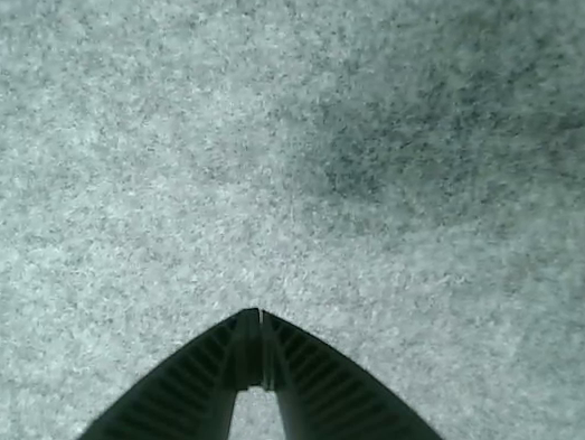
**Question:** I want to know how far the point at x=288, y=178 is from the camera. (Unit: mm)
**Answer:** Looks like 166 millimetres.

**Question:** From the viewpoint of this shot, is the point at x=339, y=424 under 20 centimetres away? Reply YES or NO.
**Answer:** YES

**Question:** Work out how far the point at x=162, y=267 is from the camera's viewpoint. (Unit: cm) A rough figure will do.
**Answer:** Estimated at 18 centimetres.

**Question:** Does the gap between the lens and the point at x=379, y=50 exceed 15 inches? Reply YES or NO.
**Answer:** NO

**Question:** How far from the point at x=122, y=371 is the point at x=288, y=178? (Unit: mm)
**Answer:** Best guess: 97 millimetres.

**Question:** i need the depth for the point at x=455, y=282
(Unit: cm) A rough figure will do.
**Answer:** Estimated at 17 centimetres.

